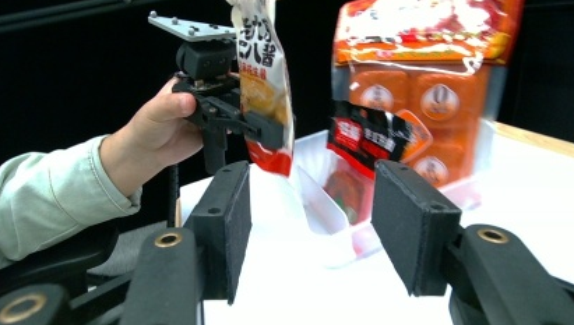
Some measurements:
(1) What's the camera's distance to the spot at (21, 271)?
[A] 3.2 inches [B] 14.5 inches [C] 5.3 inches [D] 8.7 inches
Solution: B
(2) For this photo, is the held pouch @ (261, 73) or the spot at (514, 99) closer to the camera?
[A] the spot at (514, 99) [B] the held pouch @ (261, 73)
Solution: B
(3) Find the distance between the orange package @ (416, 67) and the held pouch @ (261, 73).
[A] 3.6 inches [B] 7.5 inches
Solution: B
(4) From the camera's point of view, how much farther is the orange package @ (416, 67) than the spot at (280, 303)?
[A] 0.7 inches [B] 0.4 inches [C] 1.2 inches [D] 2.0 inches
Solution: D
(5) Is the spot at (70, 109) or the bin @ (327, 198) the nearer one?
[A] the bin @ (327, 198) [B] the spot at (70, 109)
Solution: A
(6) Is the spot at (18, 53) further back in the scene than the spot at (386, 292)?
[A] Yes [B] No
Solution: A
